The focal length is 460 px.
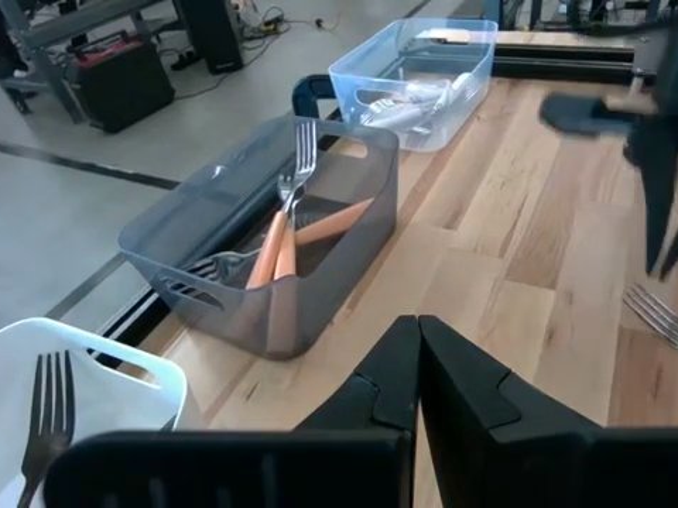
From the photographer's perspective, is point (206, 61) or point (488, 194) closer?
point (488, 194)

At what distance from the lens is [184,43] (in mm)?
3700

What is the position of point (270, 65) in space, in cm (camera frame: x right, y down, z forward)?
(-48.8, -136.4, 336.5)

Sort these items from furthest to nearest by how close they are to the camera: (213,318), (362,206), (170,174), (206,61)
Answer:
(206,61) → (170,174) → (362,206) → (213,318)

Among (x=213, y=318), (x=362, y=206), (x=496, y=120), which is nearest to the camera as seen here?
(x=213, y=318)

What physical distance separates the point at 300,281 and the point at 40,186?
268.3 cm

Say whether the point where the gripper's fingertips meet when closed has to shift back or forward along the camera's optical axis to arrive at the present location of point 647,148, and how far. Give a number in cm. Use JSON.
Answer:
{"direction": "forward", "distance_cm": 13.9}

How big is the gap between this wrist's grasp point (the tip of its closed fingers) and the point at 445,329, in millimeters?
15

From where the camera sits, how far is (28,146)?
2898 mm

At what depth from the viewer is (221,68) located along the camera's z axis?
3447 mm

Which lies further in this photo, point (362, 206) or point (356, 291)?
point (362, 206)

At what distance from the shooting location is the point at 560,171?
43.2 centimetres

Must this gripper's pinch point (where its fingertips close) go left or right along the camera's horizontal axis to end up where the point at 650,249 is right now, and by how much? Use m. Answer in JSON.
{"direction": "right", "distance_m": 0.169}

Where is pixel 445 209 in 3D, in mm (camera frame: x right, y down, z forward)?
(100, -41, 419)

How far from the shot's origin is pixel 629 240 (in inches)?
13.72

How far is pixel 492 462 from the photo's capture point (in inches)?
2.20

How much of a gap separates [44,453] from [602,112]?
379 mm

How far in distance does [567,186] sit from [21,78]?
3.773 metres

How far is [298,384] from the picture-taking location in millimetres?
307

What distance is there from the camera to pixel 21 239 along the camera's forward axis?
6.953 ft

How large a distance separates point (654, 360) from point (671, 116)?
0.148 metres

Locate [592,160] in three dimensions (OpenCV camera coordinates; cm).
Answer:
(25.3, -9.4, 43.6)

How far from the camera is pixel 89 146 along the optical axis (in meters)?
2.775

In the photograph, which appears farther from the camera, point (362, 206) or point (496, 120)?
point (496, 120)

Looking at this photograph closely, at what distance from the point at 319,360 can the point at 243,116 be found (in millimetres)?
2660

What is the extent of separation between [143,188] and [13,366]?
219.5 centimetres

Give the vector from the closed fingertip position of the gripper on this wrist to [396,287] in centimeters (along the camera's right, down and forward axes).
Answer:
(2.6, 0.6, 25.0)
